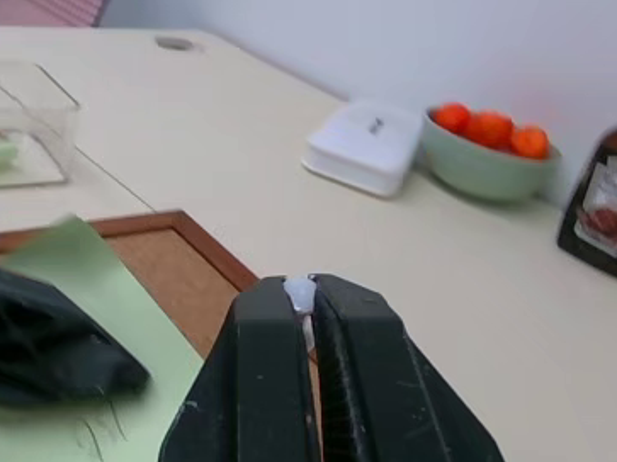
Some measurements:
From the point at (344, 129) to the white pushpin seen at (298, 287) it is 54.6 cm.
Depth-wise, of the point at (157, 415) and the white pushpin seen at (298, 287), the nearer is the white pushpin seen at (298, 287).
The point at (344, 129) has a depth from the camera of 62.8 cm.
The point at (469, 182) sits 61.7 cm from the camera.
